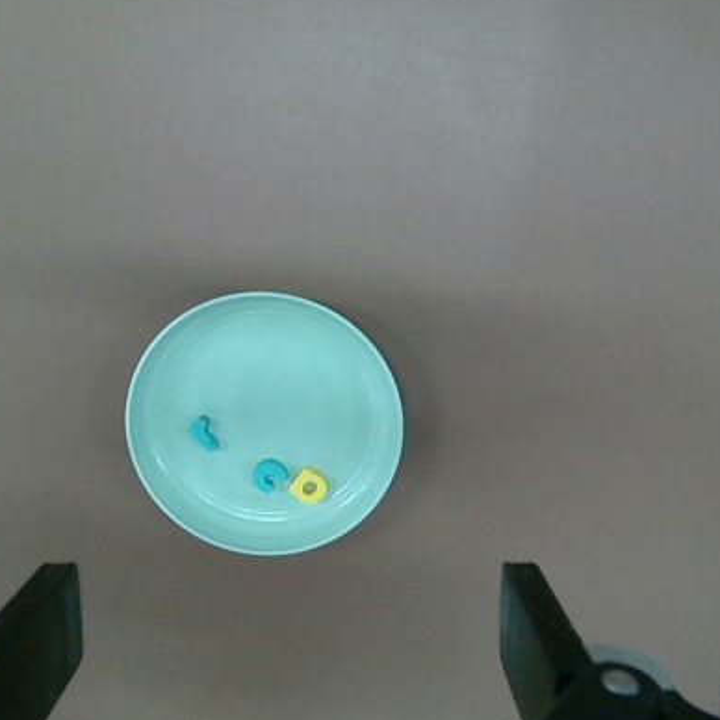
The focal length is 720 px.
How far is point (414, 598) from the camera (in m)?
0.563
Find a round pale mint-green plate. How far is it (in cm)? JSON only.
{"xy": [292, 386], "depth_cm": 52.8}
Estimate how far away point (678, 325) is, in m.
0.514
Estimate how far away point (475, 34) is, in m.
0.479
